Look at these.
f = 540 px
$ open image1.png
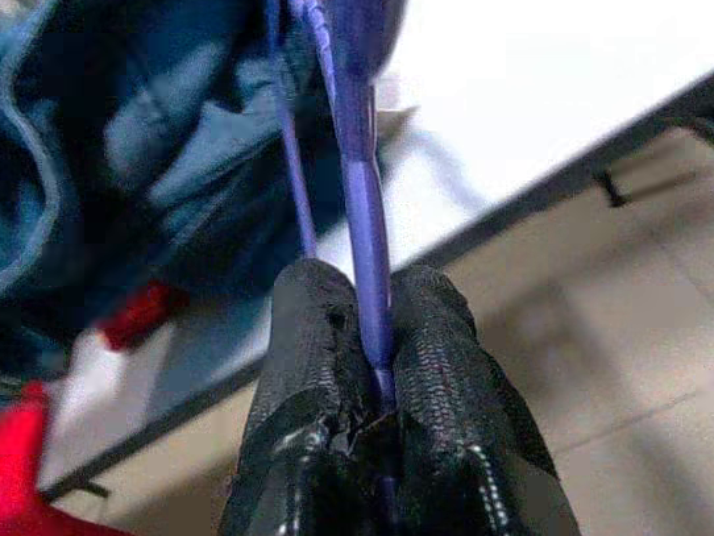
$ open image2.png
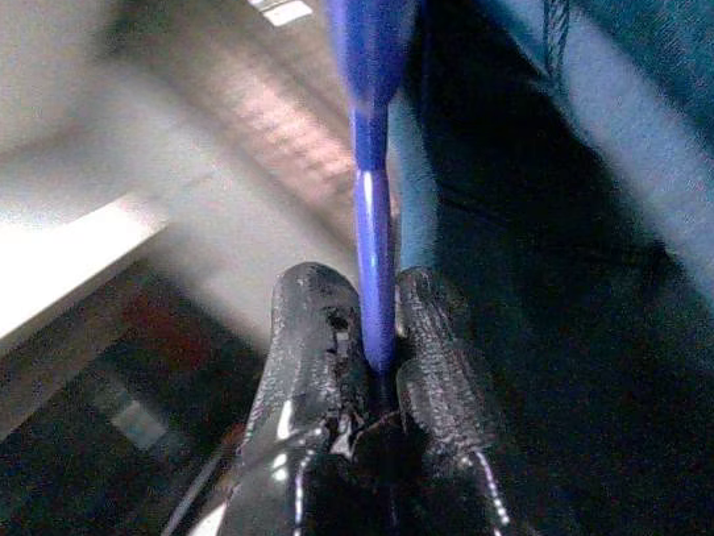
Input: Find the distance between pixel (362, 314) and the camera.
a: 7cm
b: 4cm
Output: a
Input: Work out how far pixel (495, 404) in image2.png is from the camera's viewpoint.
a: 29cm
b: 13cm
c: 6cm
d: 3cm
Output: c
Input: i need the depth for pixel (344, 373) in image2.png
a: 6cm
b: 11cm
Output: a
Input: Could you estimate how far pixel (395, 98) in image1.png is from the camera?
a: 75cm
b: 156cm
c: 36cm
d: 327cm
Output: c
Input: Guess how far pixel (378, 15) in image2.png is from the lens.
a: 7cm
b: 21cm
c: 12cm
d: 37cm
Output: a
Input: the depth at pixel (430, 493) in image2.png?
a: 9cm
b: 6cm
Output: b
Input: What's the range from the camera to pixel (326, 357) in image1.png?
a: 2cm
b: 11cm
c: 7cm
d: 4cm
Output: c
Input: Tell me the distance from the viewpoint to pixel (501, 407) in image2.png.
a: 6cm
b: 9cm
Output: a
